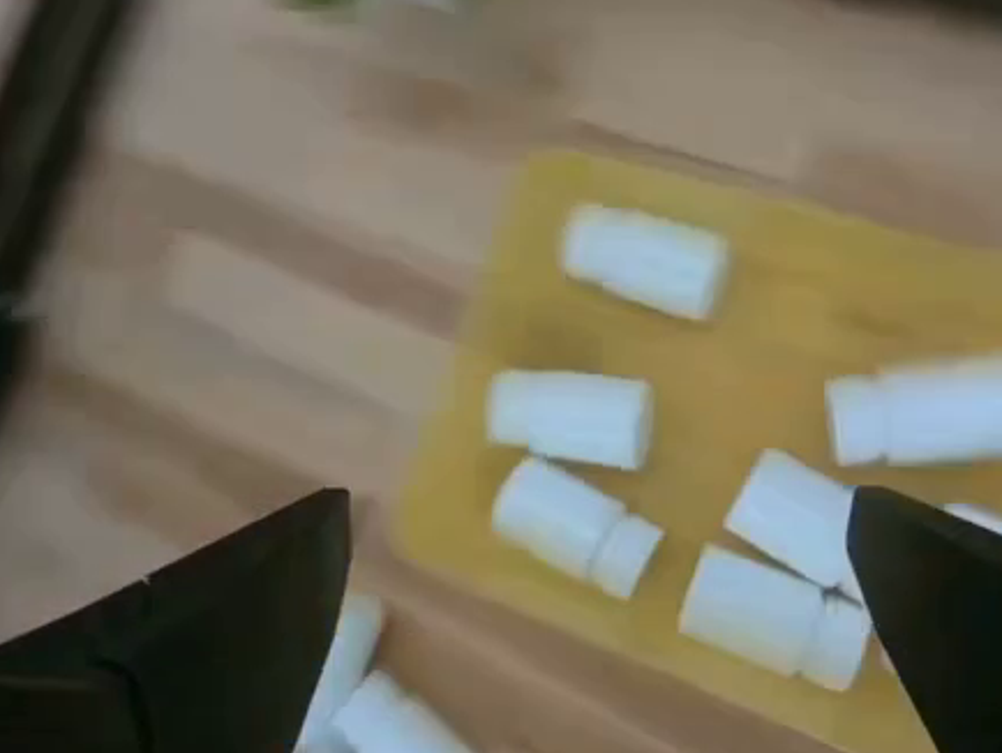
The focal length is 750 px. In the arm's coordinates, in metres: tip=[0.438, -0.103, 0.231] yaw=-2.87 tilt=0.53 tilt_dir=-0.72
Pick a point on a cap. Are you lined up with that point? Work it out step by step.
Cap: pixel (633, 537)
Going straight down, the gripper lands at: (719, 468)
Error right in the image: about -0.033 m
Error up in the image: about -0.028 m
Image right, in the arm's axes = (cos(yaw), sin(yaw)) = (cos(-2.87), sin(-2.87)) = (-0.963, -0.268)
Image up, in the arm's axes = (-sin(yaw), cos(yaw)) = (0.268, -0.963)
Move = error right * image right + error up * image up = -0.033 * (-0.963, -0.268) + (-0.028) * (0.268, -0.963) = (0.024, 0.036) m
New position = tip + move = (0.438, -0.103) + (0.024, 0.036) = (0.462, -0.067) m
Distance to move = sqrt(0.024^2 + 0.036^2) = 0.043 m
Lined up (within 0.02 m)? 0.043 >= 0.02, so no
